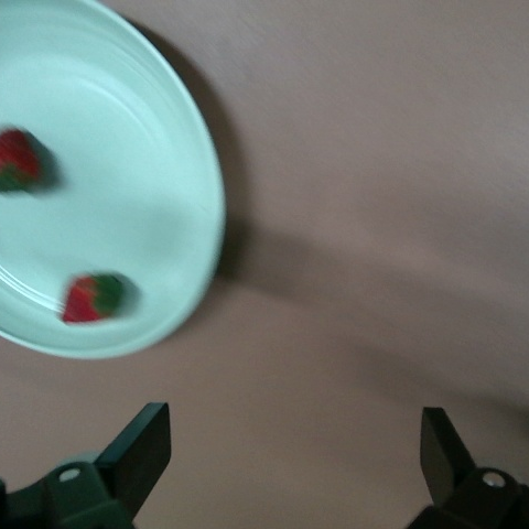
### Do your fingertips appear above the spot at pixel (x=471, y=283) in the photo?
No.

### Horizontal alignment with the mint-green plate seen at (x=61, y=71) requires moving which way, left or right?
left

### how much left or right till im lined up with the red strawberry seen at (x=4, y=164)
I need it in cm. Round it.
For the red strawberry seen at (x=4, y=164): 15 cm to the left.

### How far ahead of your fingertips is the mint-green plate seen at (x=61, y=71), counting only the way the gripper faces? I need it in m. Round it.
0.08 m more.

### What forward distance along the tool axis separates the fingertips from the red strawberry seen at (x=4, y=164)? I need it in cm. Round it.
6 cm or so.

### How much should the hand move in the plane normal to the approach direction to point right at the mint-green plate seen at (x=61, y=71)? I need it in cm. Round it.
The in-plane displacement from the gripper axis to the mint-green plate seen at (x=61, y=71) amounts to 13 cm to the left and 16 cm up.

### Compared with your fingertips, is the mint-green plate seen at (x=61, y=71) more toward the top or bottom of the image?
The mint-green plate seen at (x=61, y=71) is closer to the top edge than the fingertips.

